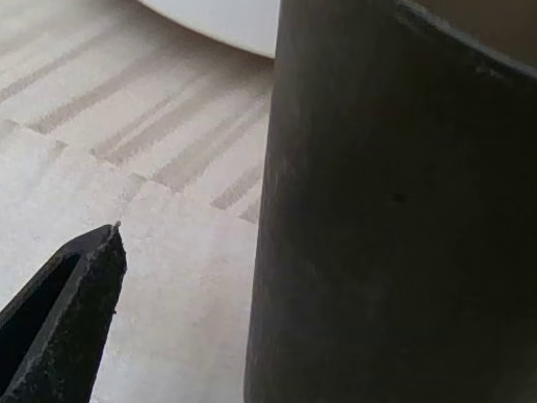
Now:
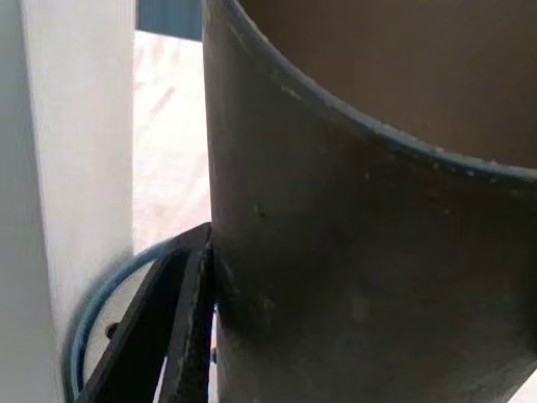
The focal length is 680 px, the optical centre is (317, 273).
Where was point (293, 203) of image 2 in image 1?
on the gripper
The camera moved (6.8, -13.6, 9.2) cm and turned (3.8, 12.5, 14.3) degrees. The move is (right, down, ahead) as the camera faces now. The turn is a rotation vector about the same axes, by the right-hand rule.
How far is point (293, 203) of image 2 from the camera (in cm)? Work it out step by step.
Same point in image 1: it moves with the camera, so can't triangulate
Estimated depth ≈ 9.2 cm
